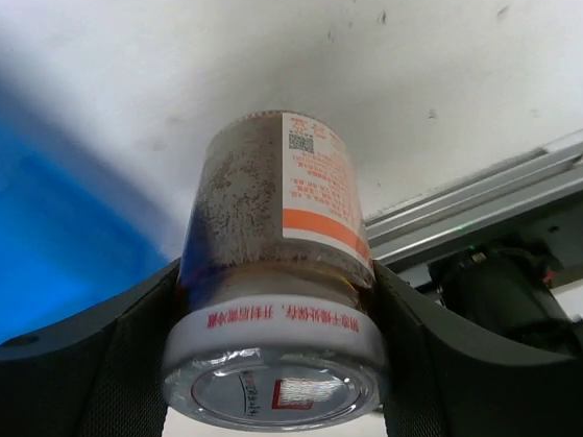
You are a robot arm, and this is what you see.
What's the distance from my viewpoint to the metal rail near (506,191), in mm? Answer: Depth: 251 mm.
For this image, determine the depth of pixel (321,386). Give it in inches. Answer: 3.7 in.
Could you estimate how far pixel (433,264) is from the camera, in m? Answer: Somewhere near 0.281 m.
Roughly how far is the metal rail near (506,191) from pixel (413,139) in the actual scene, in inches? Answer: It comes to 3.3 in.
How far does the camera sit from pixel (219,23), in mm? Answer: About 164 mm from the camera.
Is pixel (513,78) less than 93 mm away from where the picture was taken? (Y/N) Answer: N
